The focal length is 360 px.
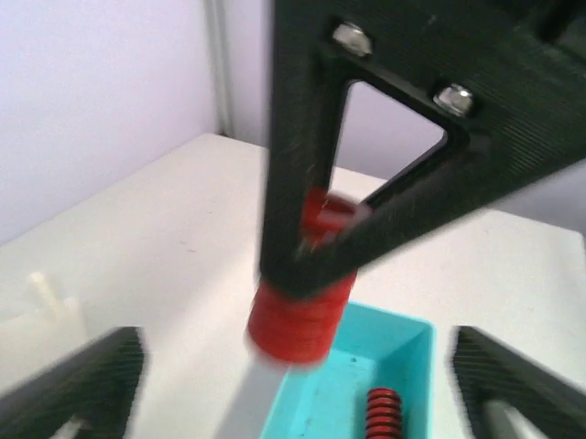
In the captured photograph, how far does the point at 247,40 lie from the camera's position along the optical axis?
26.37 inches

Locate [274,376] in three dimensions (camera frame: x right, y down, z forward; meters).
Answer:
(-0.017, 0.146, 0.342)

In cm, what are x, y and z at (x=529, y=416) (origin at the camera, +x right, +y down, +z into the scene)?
(4.3, 3.5, 6.4)

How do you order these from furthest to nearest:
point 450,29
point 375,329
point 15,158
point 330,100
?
point 15,158 → point 375,329 → point 330,100 → point 450,29

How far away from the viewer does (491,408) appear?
80 millimetres

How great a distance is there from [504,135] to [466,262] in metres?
0.449

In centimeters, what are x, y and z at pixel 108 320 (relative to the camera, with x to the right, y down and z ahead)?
(-19.8, 10.5, 38.5)

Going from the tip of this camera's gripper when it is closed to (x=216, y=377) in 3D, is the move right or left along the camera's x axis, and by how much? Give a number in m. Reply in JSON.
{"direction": "left", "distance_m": 0.072}

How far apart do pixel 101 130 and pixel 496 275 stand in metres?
0.597

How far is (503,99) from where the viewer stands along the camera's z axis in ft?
0.205

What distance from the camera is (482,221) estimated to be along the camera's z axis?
53.7cm

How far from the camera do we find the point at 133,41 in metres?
0.545

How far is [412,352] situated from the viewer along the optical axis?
324mm

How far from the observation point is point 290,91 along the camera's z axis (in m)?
0.080

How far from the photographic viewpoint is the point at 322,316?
12.0 cm

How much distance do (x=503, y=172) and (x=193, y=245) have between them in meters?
0.452

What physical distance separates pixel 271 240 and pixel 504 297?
41.8 cm

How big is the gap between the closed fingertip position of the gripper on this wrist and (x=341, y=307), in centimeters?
3.3

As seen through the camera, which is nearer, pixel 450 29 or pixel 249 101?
pixel 450 29

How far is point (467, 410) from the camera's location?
3.42 inches

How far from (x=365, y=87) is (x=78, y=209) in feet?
1.634

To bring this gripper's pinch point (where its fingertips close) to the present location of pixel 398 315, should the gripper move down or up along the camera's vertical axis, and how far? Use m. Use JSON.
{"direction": "down", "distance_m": 0.046}

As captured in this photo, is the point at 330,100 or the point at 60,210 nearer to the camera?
the point at 330,100

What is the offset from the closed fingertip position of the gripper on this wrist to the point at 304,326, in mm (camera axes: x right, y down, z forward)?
(4, 0, 25)

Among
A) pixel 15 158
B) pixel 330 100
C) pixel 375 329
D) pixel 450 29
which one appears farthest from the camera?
pixel 15 158

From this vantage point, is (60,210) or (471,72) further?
(60,210)

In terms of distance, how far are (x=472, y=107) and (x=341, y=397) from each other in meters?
0.315
